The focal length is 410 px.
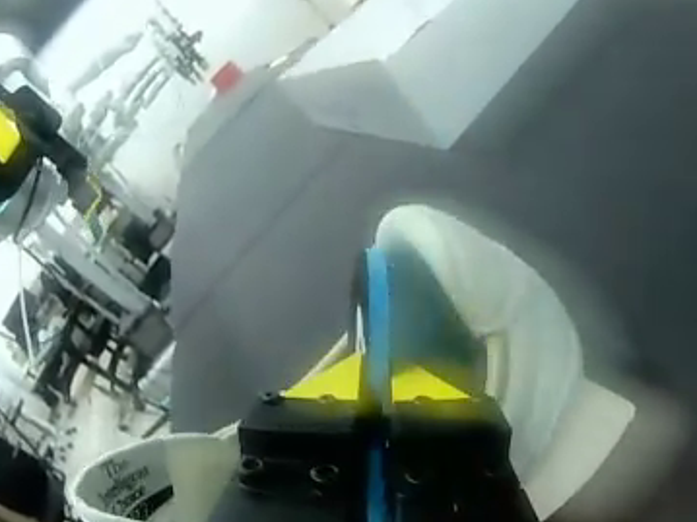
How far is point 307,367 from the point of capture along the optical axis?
0.297 meters

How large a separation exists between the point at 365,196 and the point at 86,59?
140.3 centimetres

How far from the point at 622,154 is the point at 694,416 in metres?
0.165

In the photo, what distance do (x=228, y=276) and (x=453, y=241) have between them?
0.450 meters

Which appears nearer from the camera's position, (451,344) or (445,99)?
(451,344)

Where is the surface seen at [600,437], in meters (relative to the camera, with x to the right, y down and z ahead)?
(0.095, 0.073, 0.128)

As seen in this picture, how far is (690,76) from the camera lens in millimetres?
186

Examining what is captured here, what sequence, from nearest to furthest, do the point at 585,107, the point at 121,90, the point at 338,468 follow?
the point at 338,468 < the point at 585,107 < the point at 121,90

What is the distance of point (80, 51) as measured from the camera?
324.8 centimetres

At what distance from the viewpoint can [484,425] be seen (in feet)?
0.262

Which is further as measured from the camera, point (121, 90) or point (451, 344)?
point (121, 90)

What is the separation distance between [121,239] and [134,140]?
1.016 metres

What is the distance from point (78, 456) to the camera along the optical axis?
2732 millimetres

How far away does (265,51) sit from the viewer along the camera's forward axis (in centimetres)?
408.3

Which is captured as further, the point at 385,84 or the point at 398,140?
the point at 398,140

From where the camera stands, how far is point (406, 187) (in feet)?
1.149

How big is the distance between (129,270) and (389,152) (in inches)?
145.01

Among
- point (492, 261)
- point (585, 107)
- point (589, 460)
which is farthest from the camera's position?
point (585, 107)

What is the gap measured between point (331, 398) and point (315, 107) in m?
0.537

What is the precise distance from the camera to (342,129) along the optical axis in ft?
1.792

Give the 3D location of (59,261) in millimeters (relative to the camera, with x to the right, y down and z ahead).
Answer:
(-1485, 54, 1730)

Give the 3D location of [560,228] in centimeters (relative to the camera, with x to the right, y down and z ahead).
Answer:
(12.1, -1.6, 21.3)

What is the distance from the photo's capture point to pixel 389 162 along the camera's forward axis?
0.401m
